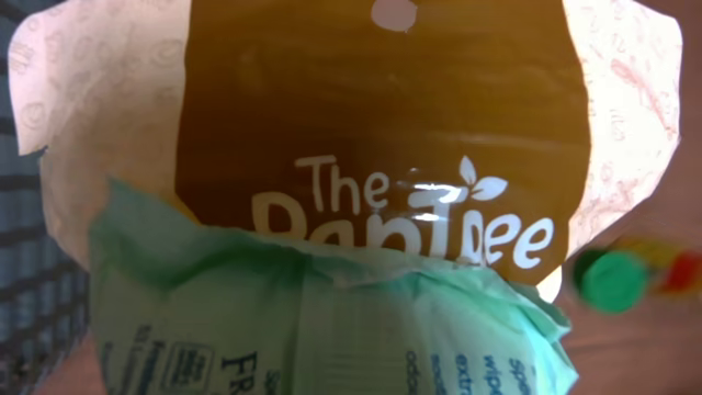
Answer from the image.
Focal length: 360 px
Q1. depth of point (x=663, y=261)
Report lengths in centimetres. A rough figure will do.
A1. The camera is 46 cm from point (x=663, y=261).

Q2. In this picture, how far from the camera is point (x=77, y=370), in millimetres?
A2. Its depth is about 392 mm.

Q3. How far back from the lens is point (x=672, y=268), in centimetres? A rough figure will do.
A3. Close to 47 cm.

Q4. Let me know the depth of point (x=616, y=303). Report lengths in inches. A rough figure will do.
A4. Its depth is about 15 in.

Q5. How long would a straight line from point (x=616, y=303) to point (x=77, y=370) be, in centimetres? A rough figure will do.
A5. The distance is about 60 cm.

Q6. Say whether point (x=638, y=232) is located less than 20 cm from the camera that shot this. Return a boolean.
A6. false

